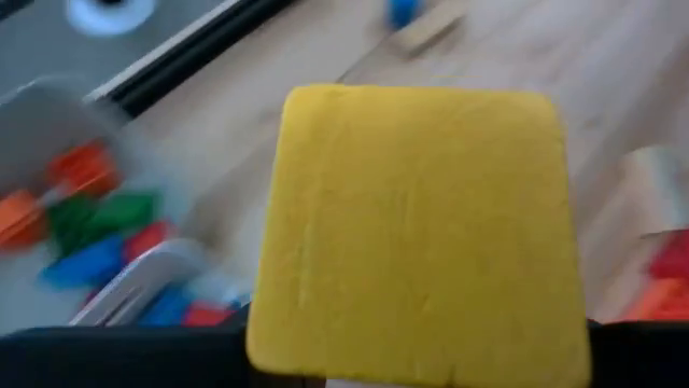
Would you mind estimating how wide the blue block near (92, 265) is? Answer in centimetres. Answer: Roughly 2.6 centimeters.
Find the distance between the blue block near (92, 265) and the camera. Answer in centimetres. Answer: Roughly 23.7 centimeters.
